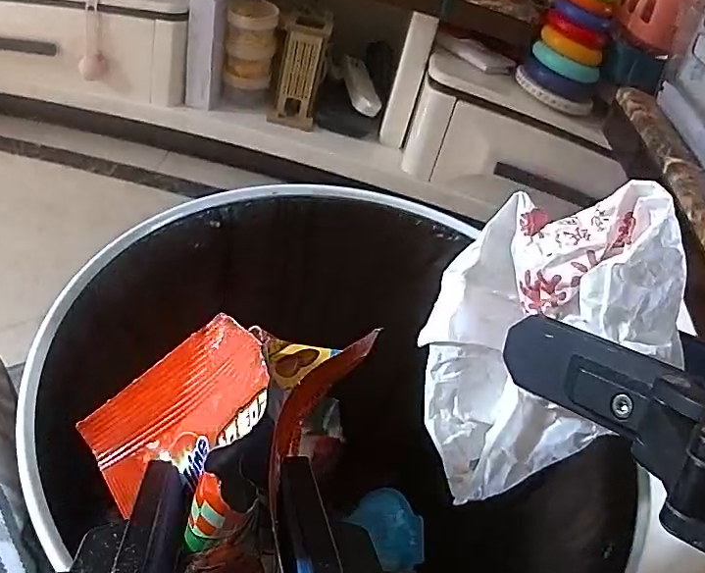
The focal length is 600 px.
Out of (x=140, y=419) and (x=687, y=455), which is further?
(x=140, y=419)

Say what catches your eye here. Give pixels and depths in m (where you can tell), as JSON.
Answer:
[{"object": "orange snack wrapper", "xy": [182, 405], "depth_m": 0.114}, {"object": "long white cabinet", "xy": [16, 32], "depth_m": 0.931}, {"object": "trash bin", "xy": [55, 366], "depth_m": 0.160}, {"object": "ring-stack toy", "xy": [569, 42]}, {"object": "blue scrap", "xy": [388, 523], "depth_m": 0.253}]

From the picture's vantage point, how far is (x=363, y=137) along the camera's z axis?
108.8 centimetres

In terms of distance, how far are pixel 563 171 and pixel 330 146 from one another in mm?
409

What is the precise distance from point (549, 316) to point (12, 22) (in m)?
1.13

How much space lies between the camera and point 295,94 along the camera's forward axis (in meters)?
1.06

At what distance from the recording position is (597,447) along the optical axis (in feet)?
0.66

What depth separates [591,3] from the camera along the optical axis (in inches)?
32.67

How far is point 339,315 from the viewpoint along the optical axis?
0.28 meters

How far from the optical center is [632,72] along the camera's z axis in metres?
0.87

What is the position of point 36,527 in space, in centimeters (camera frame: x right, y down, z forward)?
(-7.2, 5.7, 12.0)

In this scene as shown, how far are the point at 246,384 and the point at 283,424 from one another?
11 millimetres

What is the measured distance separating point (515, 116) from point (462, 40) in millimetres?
169

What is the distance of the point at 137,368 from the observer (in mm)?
211

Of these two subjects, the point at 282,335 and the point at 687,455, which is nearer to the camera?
the point at 687,455

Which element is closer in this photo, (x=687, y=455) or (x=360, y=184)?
(x=687, y=455)

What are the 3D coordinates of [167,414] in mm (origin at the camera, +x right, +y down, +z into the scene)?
(-36, 25, 114)

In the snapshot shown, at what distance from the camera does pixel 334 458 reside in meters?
0.30
